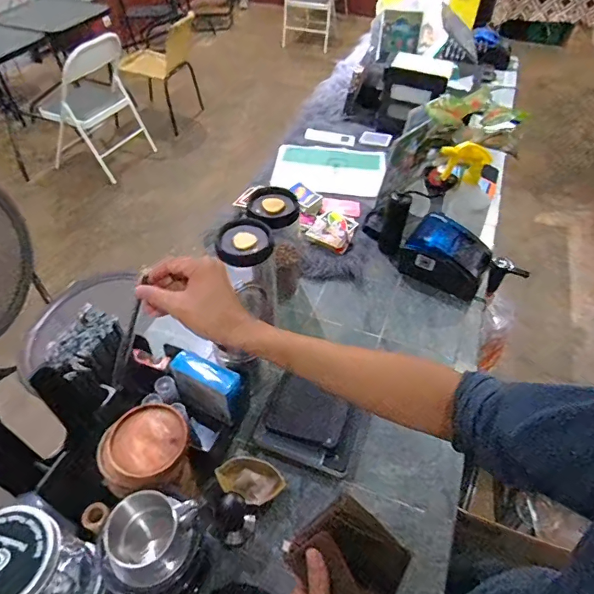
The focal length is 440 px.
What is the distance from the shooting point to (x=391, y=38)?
1.631 meters

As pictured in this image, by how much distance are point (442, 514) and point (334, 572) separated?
0.314 m

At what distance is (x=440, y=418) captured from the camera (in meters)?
0.487

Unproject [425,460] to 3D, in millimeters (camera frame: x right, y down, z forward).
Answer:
(202, 257, 691)

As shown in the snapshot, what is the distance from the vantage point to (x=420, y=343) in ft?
2.877

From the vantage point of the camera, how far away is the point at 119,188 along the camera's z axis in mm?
2588

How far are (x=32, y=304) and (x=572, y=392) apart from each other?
1.438 meters

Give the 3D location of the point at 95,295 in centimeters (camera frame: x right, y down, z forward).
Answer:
(-55.4, -0.5, 120.9)

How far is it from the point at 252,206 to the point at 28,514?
550 millimetres

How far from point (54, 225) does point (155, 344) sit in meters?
1.778

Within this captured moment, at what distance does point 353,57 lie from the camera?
5.173 feet

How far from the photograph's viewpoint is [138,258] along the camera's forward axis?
2.072m

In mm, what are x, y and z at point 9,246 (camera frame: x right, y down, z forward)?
(-701, -124, 1070)

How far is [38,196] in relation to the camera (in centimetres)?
214.9

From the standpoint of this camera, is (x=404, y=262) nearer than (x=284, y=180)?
Yes

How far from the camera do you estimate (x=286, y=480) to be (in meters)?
0.684

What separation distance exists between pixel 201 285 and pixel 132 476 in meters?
0.243

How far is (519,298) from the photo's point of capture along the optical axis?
204.7 cm

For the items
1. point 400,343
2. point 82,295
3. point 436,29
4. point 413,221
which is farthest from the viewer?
point 436,29

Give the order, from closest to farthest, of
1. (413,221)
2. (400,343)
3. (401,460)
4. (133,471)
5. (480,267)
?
(133,471) < (401,460) < (400,343) < (480,267) < (413,221)

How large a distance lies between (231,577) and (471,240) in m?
0.780

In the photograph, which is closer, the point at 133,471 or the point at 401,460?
the point at 133,471

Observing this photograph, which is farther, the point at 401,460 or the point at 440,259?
the point at 440,259
